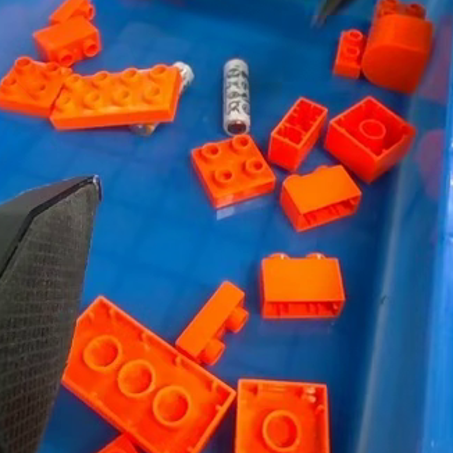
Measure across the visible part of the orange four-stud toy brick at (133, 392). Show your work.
True span ~ 2.9 cm
Opposite edges: (112, 423), (168, 345)
Span in pixels = sqrt((168 - 112)**2 + (423 - 345)**2) = 96 px
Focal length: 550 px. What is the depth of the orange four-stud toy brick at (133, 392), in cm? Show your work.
Depth = focal length * true span / span in pixels = 550 * 2.9 / 96 = 16.6 cm
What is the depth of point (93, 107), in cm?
25.8
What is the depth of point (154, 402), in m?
0.174
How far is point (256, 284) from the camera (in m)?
0.220
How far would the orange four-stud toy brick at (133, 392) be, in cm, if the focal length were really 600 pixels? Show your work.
Depth = focal length * true span / span in pixels = 600 * 2.9 / 96 = 18.1 cm
